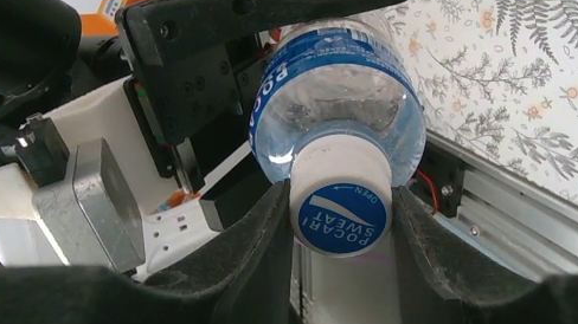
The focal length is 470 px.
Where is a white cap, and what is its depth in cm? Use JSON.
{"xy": [340, 195], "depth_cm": 12.9}
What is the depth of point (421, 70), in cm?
52.5
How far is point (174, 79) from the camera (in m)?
0.20
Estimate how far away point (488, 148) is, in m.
0.45
